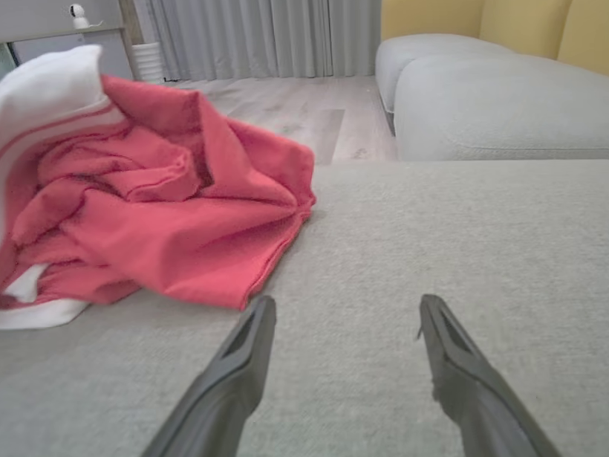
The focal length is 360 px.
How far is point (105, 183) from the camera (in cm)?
21.4
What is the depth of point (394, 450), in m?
0.141
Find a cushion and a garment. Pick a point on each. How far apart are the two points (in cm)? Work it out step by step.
Cushion: at (515, 106), depth ≈ 63.9 cm
Garment: at (83, 189), depth ≈ 20.7 cm
Offset in the image plane ≈ 51.9 cm
Depth offset = 63.9 - 20.7 = 43.2 cm
Straight-line distance = √(offset in the image plane² + depth offset²) = √(51.9² + 43.2²) = 67.5 cm
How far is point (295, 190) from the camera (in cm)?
27.4
